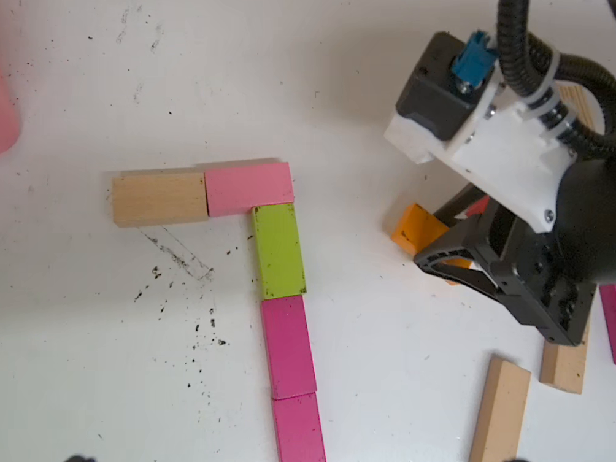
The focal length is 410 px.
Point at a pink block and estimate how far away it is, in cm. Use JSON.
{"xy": [296, 412], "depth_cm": 26.0}
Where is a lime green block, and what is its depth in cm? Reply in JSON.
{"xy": [275, 228], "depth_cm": 28.1}
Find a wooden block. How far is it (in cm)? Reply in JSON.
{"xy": [505, 392], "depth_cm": 28.9}
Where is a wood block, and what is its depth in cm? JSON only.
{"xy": [284, 313], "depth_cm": 27.2}
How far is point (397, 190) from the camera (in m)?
0.319
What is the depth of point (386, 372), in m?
0.289
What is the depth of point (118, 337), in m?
0.262
